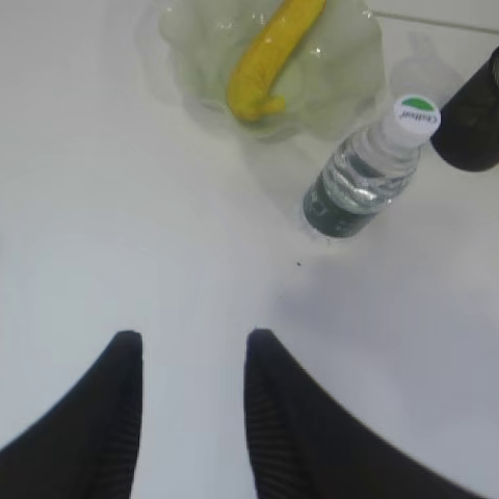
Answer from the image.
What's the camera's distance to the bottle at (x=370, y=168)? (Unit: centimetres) 36.4 centimetres or so.
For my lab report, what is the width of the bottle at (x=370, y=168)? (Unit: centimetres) Just about 5.7 centimetres.
